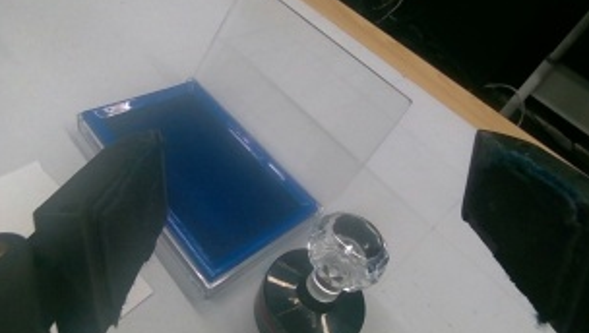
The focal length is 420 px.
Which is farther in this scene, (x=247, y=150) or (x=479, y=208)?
(x=247, y=150)

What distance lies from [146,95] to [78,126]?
46 millimetres

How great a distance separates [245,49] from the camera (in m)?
0.282

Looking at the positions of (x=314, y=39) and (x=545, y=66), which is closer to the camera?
(x=314, y=39)

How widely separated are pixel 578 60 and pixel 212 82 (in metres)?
1.505

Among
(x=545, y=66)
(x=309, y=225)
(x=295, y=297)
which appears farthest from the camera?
(x=545, y=66)

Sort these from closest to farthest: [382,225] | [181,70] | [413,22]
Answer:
1. [382,225]
2. [181,70]
3. [413,22]

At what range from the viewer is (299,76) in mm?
267

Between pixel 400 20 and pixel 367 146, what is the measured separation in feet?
6.138

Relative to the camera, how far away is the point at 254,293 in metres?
0.224

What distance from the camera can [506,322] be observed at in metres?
0.263

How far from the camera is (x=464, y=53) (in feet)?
5.685

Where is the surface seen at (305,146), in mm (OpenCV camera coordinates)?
(7, -14, 276)

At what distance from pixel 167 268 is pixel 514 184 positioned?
0.590 ft

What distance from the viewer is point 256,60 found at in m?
0.280

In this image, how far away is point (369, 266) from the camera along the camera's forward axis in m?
0.172

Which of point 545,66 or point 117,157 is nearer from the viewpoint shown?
point 117,157

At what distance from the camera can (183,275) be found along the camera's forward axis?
218 millimetres

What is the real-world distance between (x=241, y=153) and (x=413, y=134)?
17.1cm

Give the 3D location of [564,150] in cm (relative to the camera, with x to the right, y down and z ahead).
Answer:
(94.8, -6.0, 149.7)

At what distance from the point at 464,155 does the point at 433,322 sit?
17.2 cm

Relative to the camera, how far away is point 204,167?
0.252 m

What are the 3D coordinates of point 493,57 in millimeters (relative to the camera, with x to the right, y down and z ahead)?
(765, -424, 1620)
